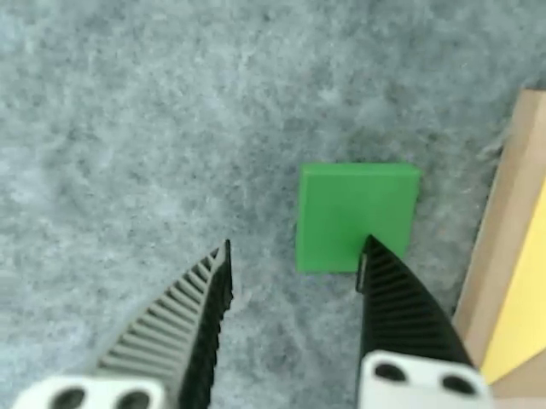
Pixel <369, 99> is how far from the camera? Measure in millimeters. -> around 115 mm
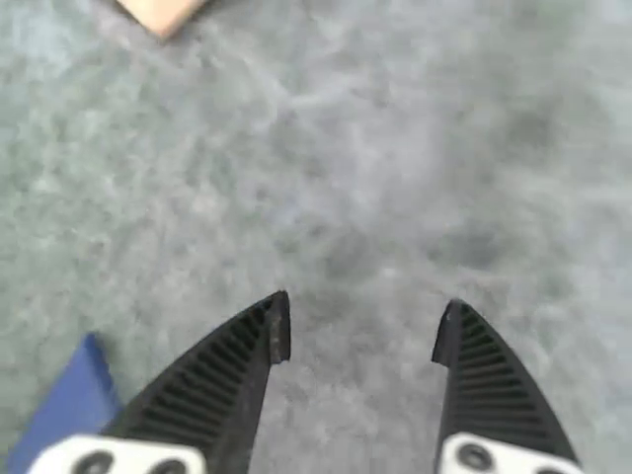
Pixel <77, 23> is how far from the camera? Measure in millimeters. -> around 101 mm
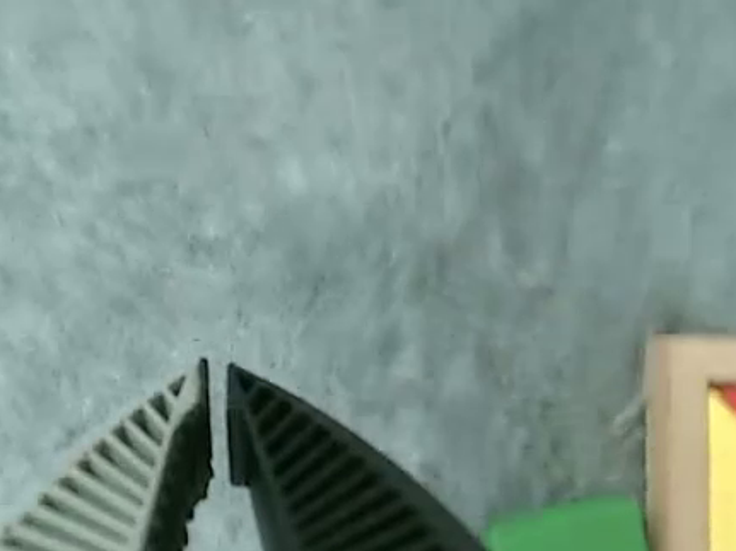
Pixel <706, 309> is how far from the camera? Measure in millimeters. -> around 196 mm
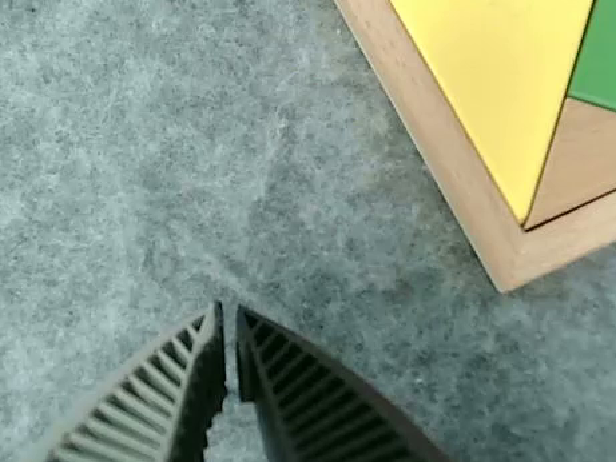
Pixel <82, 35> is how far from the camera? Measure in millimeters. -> around 172 mm
